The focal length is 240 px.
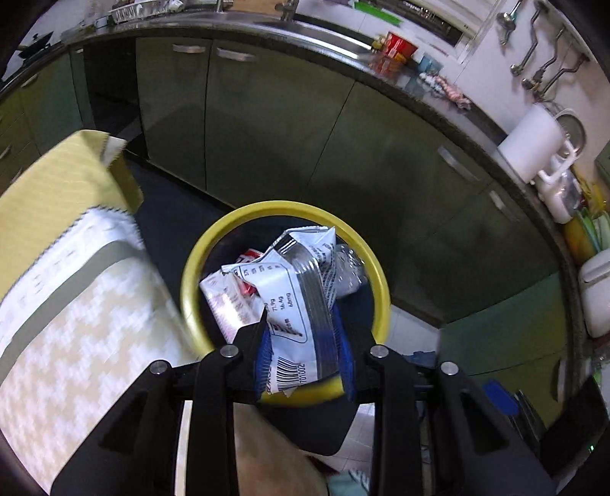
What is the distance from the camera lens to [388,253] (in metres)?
0.801

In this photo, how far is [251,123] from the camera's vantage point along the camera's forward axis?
0.604 metres

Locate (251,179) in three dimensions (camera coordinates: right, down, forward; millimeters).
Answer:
(-179, -256, 796)

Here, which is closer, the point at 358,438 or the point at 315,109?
the point at 315,109

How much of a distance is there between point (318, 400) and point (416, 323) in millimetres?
1056

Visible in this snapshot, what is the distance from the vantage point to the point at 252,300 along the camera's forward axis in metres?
0.237

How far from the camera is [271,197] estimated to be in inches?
32.85

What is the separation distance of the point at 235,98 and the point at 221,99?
0.178 ft

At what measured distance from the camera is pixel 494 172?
0.404m

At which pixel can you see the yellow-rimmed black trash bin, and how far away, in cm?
[381,282], 27.7 cm

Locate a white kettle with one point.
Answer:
(534, 145)

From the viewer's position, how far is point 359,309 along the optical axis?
29.8 centimetres

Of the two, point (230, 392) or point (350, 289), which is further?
point (350, 289)

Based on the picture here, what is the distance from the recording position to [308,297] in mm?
119

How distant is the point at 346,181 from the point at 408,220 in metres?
0.218

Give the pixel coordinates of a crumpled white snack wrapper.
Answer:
[294, 301]

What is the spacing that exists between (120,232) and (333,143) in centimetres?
53.3

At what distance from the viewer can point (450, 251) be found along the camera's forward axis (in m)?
0.659

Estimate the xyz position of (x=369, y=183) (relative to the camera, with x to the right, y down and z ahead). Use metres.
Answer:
(0.186, -0.187, 0.615)

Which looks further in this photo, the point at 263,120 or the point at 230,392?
the point at 263,120
